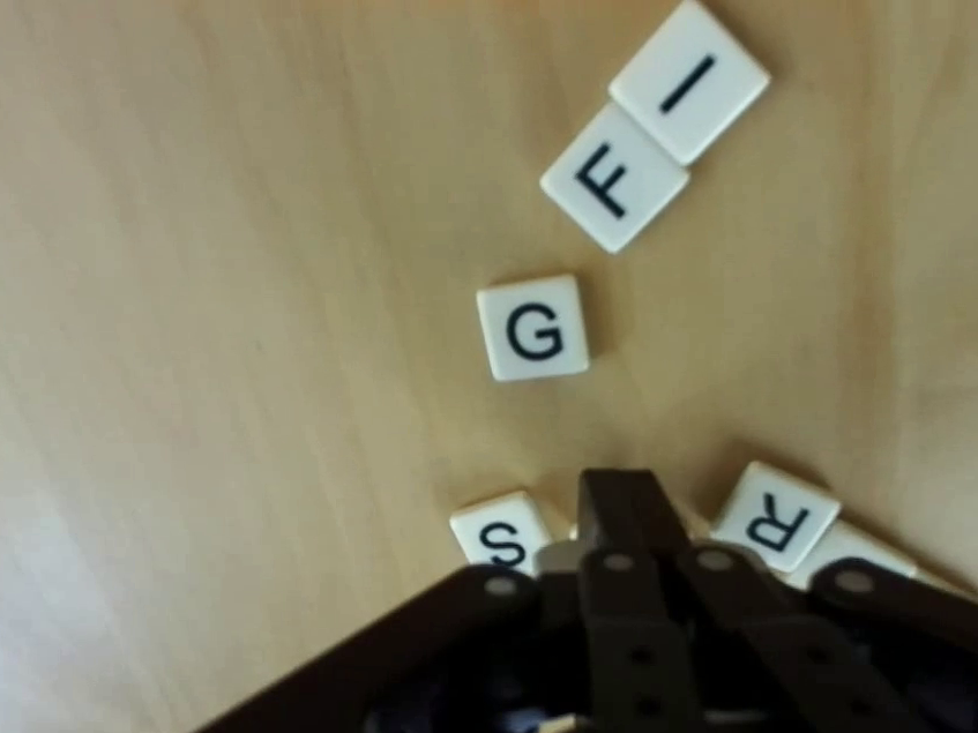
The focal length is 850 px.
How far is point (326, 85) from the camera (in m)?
0.152
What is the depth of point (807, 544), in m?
0.166
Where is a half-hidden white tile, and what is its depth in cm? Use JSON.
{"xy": [781, 511], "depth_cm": 16.4}
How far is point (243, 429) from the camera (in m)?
0.188
